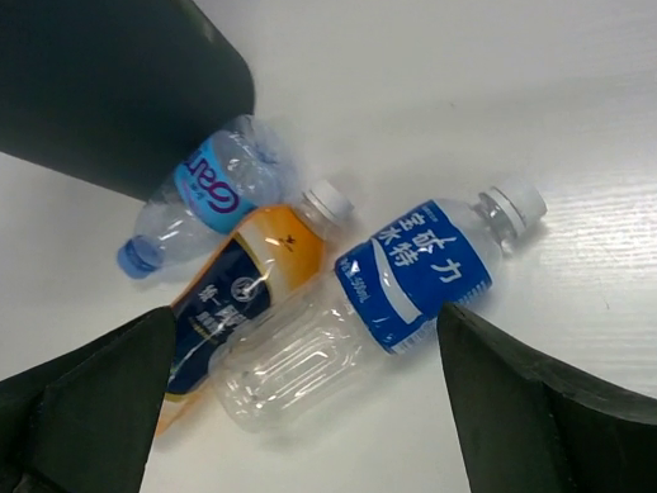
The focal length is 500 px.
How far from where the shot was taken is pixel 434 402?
293 mm

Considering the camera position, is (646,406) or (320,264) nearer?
(646,406)

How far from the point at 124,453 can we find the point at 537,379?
3.51 inches

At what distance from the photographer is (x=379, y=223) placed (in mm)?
338

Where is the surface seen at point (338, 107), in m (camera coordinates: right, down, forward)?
(0.007, -0.105, 0.378)

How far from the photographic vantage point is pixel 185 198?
0.336 m

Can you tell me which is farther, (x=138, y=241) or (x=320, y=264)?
(x=138, y=241)

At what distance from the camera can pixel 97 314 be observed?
1.434ft

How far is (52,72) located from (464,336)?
25.9 cm

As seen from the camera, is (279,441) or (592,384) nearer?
(592,384)

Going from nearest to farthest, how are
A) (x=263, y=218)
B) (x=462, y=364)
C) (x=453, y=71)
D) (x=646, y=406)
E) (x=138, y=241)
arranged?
(x=646, y=406), (x=462, y=364), (x=263, y=218), (x=453, y=71), (x=138, y=241)

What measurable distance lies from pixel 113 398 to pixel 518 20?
33.6cm

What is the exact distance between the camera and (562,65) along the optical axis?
310 mm

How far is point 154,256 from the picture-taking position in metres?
0.383

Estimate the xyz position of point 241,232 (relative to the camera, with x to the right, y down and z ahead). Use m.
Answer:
(-0.054, -0.009, 0.310)

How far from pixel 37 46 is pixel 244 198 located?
13.9 cm

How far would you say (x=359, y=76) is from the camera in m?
0.376

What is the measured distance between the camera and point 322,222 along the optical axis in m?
0.312

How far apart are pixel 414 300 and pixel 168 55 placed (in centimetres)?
22.0

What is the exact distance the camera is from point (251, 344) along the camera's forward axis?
0.305m

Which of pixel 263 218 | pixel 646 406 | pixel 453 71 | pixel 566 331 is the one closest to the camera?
pixel 646 406

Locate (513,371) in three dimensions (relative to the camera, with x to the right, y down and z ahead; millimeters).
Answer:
(34, 23, 93)

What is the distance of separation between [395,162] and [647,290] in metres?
0.168
